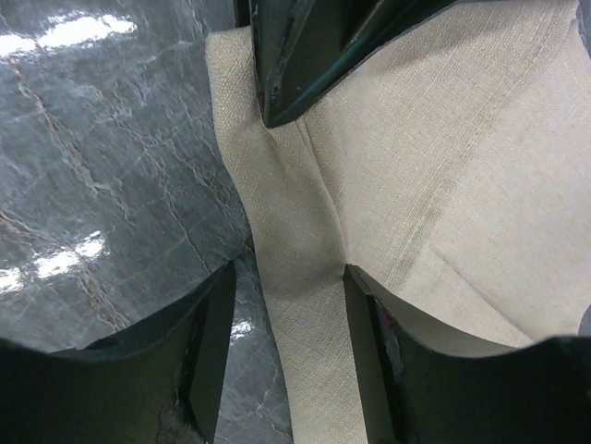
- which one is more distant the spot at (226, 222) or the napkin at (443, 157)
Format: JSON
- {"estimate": "napkin at (443, 157)"}
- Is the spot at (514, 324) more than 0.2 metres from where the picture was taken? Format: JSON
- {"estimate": true}
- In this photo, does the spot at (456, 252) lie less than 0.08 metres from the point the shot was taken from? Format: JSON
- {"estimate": false}
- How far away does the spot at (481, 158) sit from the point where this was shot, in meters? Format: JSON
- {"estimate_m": 0.189}
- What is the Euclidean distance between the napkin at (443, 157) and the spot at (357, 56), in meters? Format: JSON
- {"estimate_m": 0.095}
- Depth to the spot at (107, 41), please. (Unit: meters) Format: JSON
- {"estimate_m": 0.118}
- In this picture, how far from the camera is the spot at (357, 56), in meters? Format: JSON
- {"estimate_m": 0.104}
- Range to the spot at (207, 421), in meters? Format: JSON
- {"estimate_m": 0.100}
